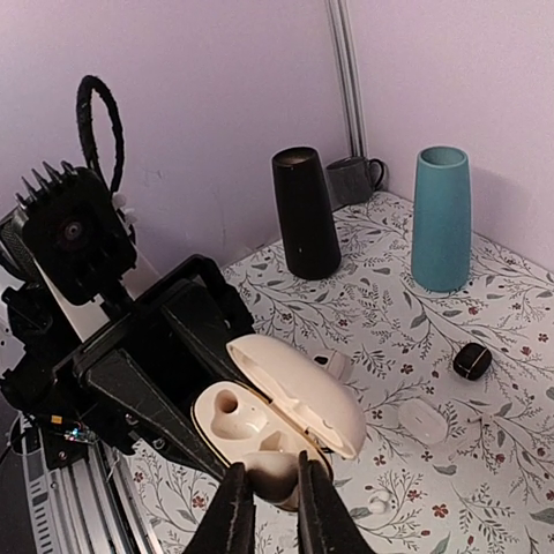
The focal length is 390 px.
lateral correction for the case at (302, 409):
right by 8 millimetres
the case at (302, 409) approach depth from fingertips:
16 millimetres
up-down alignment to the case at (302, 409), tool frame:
up by 9 millimetres
